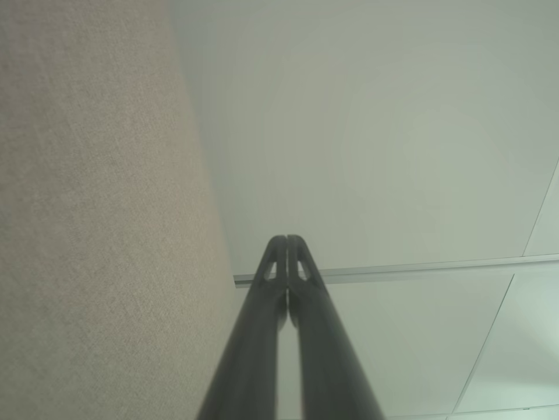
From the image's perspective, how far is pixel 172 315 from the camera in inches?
11.26

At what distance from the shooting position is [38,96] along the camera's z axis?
14.9cm

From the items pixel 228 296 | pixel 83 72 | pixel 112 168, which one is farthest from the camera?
pixel 228 296

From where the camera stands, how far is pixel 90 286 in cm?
18.5

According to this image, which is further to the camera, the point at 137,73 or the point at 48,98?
the point at 137,73

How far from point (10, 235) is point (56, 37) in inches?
4.45

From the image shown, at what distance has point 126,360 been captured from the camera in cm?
21.8

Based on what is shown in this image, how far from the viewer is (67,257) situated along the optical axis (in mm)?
169

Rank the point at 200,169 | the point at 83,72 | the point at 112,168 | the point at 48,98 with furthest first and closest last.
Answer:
the point at 200,169 > the point at 112,168 > the point at 83,72 > the point at 48,98

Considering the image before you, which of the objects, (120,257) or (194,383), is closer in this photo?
(120,257)

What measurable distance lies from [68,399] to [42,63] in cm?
19.1

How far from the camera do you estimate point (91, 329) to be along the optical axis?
7.29 inches

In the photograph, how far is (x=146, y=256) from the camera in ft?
0.801

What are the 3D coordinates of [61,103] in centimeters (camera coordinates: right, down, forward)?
(-12.5, -6.1, 16.4)

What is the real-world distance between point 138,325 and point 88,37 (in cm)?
21.0

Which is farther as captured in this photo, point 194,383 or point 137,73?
point 194,383

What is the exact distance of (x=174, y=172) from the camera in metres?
0.308

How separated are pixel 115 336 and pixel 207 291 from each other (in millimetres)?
179

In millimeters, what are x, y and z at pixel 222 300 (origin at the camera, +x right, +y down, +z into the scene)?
(-87, 138, 443)

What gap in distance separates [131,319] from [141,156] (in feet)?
0.427

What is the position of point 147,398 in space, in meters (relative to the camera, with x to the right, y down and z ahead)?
(-0.110, 0.156, 0.241)

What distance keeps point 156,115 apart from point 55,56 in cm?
11.5

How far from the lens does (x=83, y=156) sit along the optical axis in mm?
180
